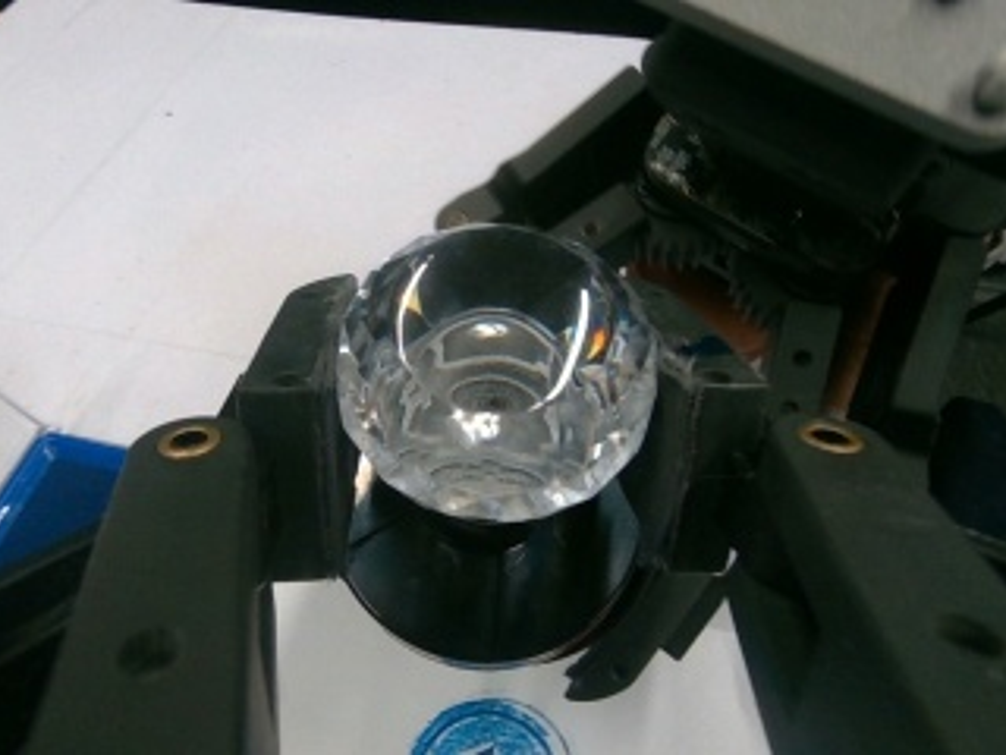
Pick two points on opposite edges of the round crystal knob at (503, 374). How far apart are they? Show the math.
True size ≈ 3.8 cm
Opposite edges: (337, 374), (652, 374)
Size in the image = 652 − 337 = 315 px
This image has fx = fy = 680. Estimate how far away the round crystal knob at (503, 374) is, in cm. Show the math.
Depth = focal length × true size ÷ size in the image = 680 × 3.8 ÷ 315 = 8.2 cm
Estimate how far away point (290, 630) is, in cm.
20.6
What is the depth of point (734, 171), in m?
0.133
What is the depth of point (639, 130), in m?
0.149
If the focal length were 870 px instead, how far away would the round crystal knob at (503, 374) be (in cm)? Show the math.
Depth = focal length × true size ÷ size in the image = 870 × 3.8 ÷ 315 = 10.5 cm
